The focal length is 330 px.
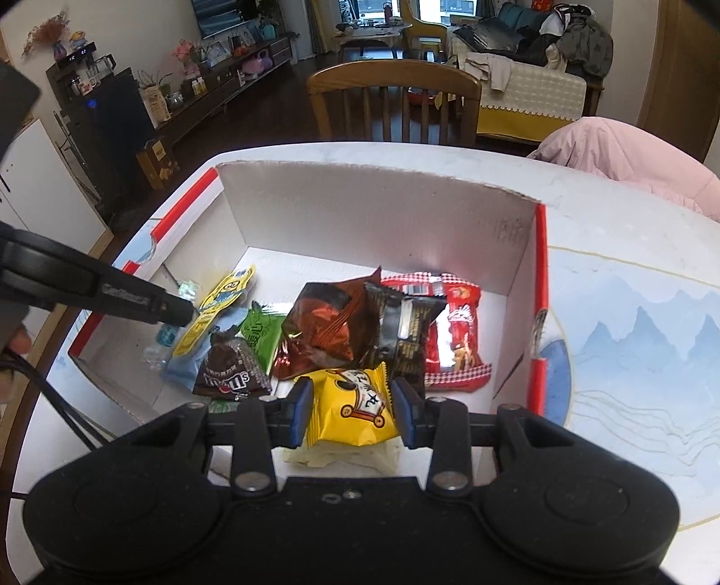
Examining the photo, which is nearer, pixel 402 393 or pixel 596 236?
pixel 402 393

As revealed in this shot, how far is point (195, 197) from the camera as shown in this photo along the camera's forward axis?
0.260m

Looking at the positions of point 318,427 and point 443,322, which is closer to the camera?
point 318,427

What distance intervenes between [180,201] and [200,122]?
10.017ft

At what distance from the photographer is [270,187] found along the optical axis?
28.0cm

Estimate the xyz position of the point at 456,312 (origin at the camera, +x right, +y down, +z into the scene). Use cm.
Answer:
(7.7, 0.4, 24.4)

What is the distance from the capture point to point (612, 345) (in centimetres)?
23.9

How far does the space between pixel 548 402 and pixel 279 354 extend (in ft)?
0.713

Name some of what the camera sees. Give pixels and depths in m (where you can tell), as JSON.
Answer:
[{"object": "brown chocolate bag", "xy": [230, 373], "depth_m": 0.217}, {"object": "red-and-white cardboard box", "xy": [374, 203], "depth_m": 0.259}, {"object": "red packet", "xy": [455, 332], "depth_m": 0.235}, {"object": "pink cushion", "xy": [630, 158]}, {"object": "wooden chair", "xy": [395, 76], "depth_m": 0.707}, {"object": "yellow snack packet", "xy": [355, 404], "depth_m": 0.139}]

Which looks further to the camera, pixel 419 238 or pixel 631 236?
pixel 631 236

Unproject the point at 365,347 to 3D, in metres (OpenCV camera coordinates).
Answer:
(0.007, 0.025, 0.204)

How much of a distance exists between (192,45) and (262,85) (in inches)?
41.26

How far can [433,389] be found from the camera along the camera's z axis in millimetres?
234

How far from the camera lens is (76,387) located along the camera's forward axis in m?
0.278

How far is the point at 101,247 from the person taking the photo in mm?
1655

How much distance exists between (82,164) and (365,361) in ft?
7.763

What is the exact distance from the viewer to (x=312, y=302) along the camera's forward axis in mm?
217

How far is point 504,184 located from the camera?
0.381 metres
